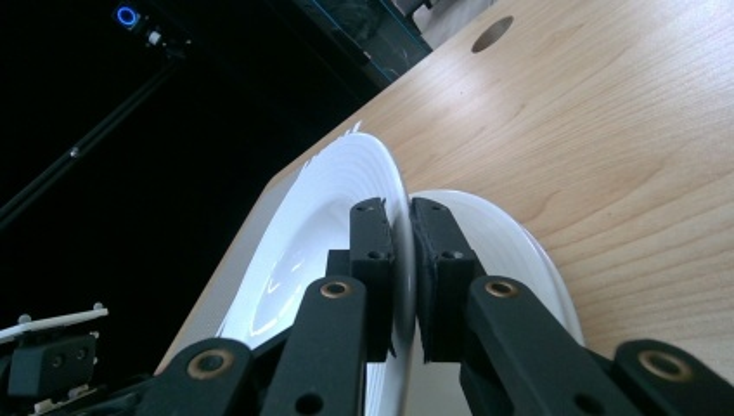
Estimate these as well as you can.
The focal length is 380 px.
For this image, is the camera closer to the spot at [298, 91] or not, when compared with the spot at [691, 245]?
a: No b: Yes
a: No
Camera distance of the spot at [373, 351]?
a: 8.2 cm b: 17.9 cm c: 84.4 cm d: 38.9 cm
a: 8.2 cm
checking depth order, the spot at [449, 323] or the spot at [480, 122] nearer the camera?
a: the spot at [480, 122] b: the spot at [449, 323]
b: the spot at [449, 323]
